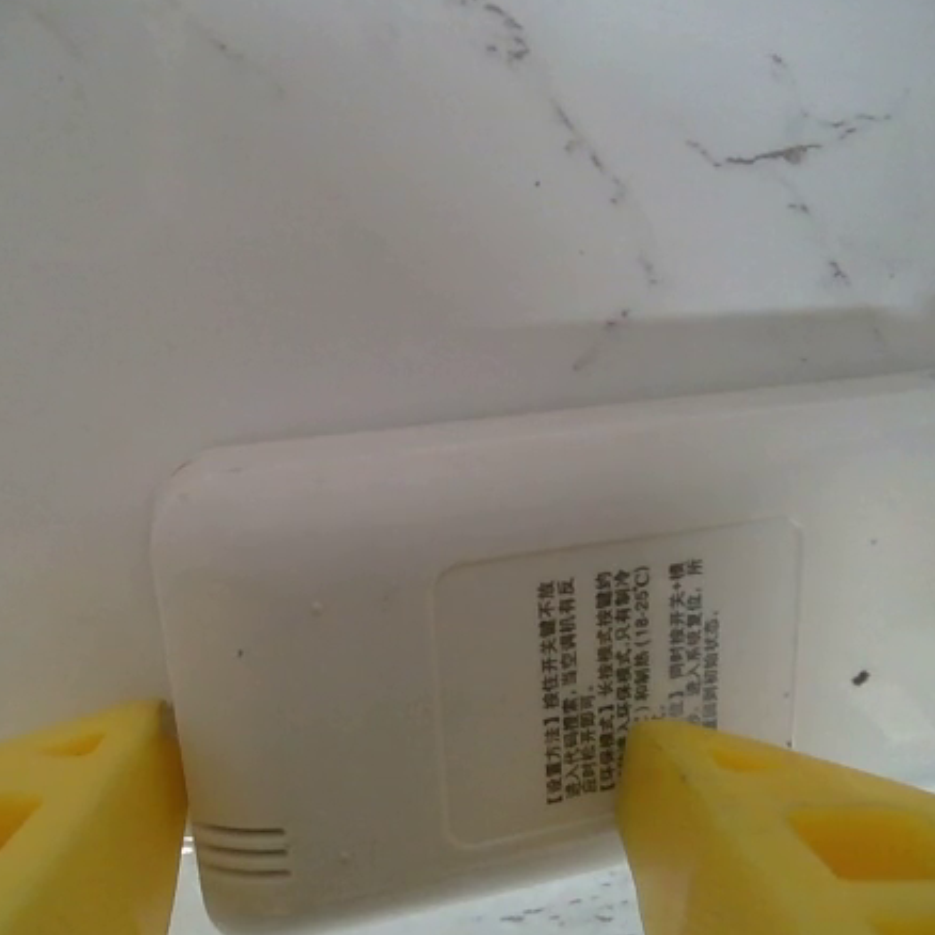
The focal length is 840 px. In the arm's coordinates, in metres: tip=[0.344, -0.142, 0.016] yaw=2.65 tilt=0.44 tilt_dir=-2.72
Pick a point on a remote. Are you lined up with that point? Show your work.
Remote: pixel (577, 603)
Where the gripper would land: (411, 752)
Error right in the picture ~ 0.015 m
Error up in the picture ~ 0.019 m
Picture right, in the arm's axes = (cos(yaw), sin(yaw)) = (cos(2.65), sin(2.65)) = (-0.882, 0.472)
Picture up, in the arm's axes = (-sin(yaw), cos(yaw)) = (-0.472, -0.882)
Move = error right * picture right + error up * picture up = 0.015 * (-0.882, 0.472) + 0.019 * (-0.472, -0.882) = (-0.022, -0.010) m
Goal = tip + move = (0.344, -0.142) + (-0.022, -0.010) = (0.322, -0.152) m
Length of the move = sqrt((-0.022)**2 + (-0.010)**2) = 0.024 m
Lined up (within 0.02 m)? 0.024 >= 0.02, so no
